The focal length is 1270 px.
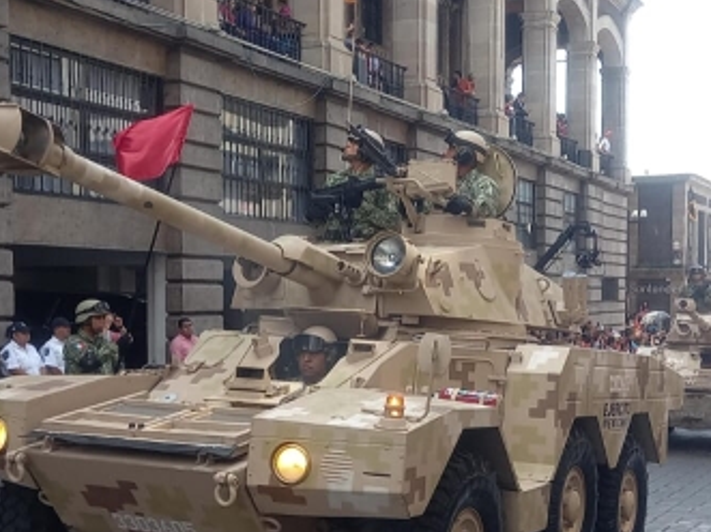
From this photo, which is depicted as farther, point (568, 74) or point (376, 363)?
point (568, 74)

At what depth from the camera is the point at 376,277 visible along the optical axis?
7.48 meters

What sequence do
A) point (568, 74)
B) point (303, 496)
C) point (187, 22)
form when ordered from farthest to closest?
point (568, 74), point (187, 22), point (303, 496)

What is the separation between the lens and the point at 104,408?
658cm

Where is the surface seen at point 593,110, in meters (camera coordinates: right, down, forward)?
(6.82, -4.45, 36.70)

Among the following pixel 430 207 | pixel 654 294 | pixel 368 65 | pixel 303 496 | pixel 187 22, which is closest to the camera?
pixel 303 496

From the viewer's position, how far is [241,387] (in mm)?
6804

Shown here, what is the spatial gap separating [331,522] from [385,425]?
760 mm

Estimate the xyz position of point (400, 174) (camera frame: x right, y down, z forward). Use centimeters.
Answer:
(32, -64, 894)

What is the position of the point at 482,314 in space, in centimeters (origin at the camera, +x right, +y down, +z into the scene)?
(82, 31, 826)

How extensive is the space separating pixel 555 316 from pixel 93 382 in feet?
13.7

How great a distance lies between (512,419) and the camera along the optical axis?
23.6 feet

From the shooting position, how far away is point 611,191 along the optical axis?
1526 inches

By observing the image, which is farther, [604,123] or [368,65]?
[604,123]

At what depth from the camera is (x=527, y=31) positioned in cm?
3223

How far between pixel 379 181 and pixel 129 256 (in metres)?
9.36

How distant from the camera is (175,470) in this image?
562 centimetres

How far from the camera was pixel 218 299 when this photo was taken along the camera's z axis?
18.3 metres

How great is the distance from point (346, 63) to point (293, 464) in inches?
664

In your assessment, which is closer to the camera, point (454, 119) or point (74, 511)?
point (74, 511)

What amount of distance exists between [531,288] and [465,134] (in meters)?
1.33

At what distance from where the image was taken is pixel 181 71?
17.3 meters

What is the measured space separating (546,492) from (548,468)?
146 millimetres
